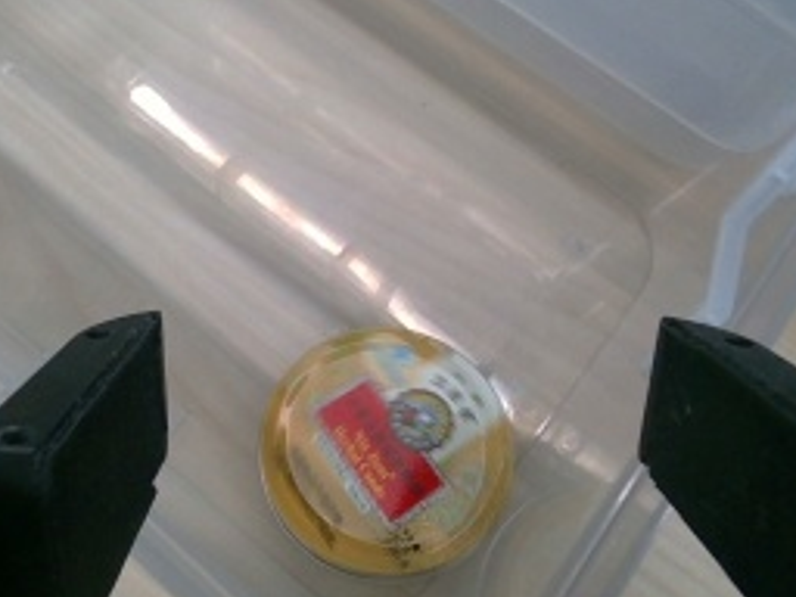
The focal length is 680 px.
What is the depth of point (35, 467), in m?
0.062
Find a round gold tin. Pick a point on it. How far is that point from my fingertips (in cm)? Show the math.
Where the fingertips would meet: at (391, 340), depth ≈ 11.2 cm
Round gold tin: at (387, 467), depth ≈ 18.9 cm
Ahead = object depth - fingertip depth = 18.9 - 11.2 = 7.7 cm
Right of the fingertips ≈ 0.5 cm
Down from the fingertips ≈ 4.0 cm
Distance = sqrt(ahead^2 + right^2 + down^2) = sqrt(7.7^2 + 0.5^2 + 4.0^2) = 8.7 cm
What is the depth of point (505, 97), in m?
0.261
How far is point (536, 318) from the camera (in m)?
0.234
